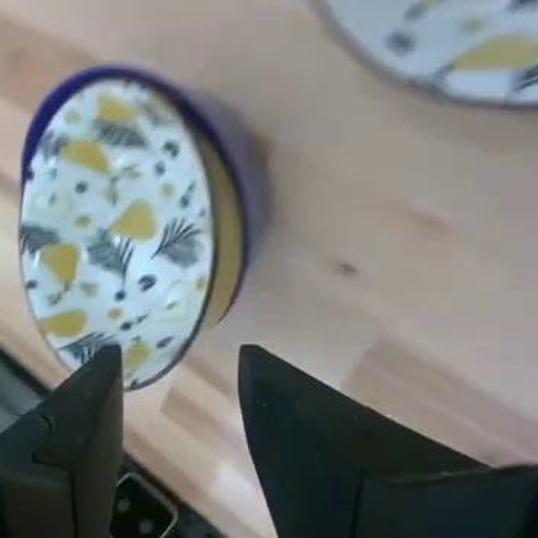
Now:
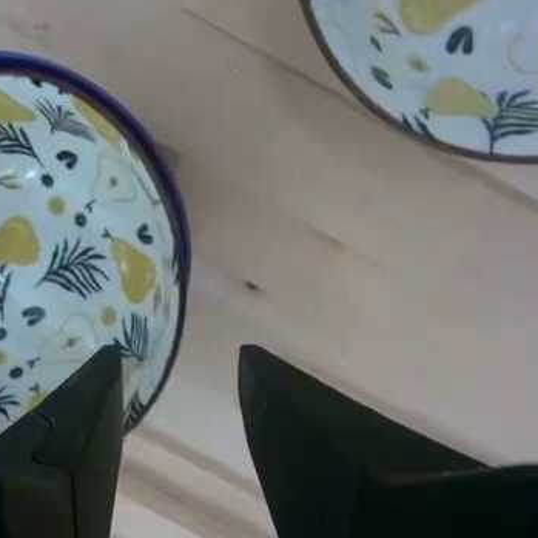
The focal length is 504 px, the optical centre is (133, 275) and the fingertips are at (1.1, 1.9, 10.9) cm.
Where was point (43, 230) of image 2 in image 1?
[159, 211]
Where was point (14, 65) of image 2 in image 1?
[115, 73]
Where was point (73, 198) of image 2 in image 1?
[178, 183]
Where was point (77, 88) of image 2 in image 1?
[157, 89]
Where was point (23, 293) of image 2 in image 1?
[142, 263]
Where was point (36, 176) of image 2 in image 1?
[152, 165]
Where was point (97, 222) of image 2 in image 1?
[196, 203]
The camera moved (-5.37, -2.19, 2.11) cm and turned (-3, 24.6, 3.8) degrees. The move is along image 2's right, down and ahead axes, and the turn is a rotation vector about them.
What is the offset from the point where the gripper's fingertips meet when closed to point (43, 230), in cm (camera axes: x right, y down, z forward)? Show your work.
Match in image 1: (159, 211)
Lens distortion: small
Corrected for the turn = (159, 211) rotated by (3, -24.6, -3.8) degrees = (-74, 184)
Shift in x = -74 − 43 = -117 px
Pixels from centre = -74 − 133 = -207 px
Depth = (focal length × move right − pixels from centre × move ahead) / shift = (504 × (-5.37) − (-207) × 2.11) / (-117) = (-2706.48 − (-436.77)) / (-117) = -2269.71 / (-117) = 19.4 cm
Right of the camera = (x − centre x) × depth / focal length = (43 − 133) × 19.4 / 504 = -3.5 cm
Down from the camera = (y − centre y) × depth / focal length = (230 − 275) × 19.4 / 504 = -1.7 cm
Offset = (right, down, depth) − fingertips = (-3.5, -1.7, 19.4) − (1.1, 1.9, 10.9) = (-4.6, -3.6, 8.5) cm
If I closed now, would that point be between the fingertips? no
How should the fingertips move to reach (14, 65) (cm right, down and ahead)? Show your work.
Match in image 1: (115, 73)
Lens distortion: small
Corrected for the turn = (115, 73) rotated by (3, -24.6, -3.8) degrees = (-141, 23)
Shift in x = -141 − 14 = -155 px
Pixels from centre = -141 − 133 = -274 px
Depth = (focal length × move right − pixels from centre × move ahead) / shift = (504 × (-5.37) − (-274) × 2.11) / (-155) = (-2706.48 − (-578.14)) / (-155) = -2128.34 / (-155) = 13.7 cm
Right of the camera = (x − centre x) × depth / focal length = (14 − 133) × 13.7 / 504 = -3.2 cm
Down from the camera = (y − centre y) × depth / focal length = (65 − 275) × 13.7 / 504 = -5.7 cm
Offset = (right, down, depth) − fingertips = (-3.2, -5.7, 13.7) − (1.1, 1.9, 10.9) = (-4.3, -7.6, 2.8) cm
If I closed now, would that point be between the fingertips? no
